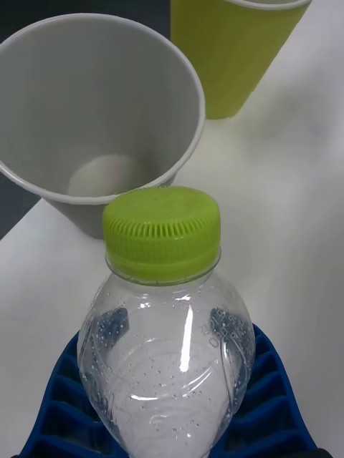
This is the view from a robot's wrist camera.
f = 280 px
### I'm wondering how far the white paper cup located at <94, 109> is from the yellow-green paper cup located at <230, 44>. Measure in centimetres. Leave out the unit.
19.7

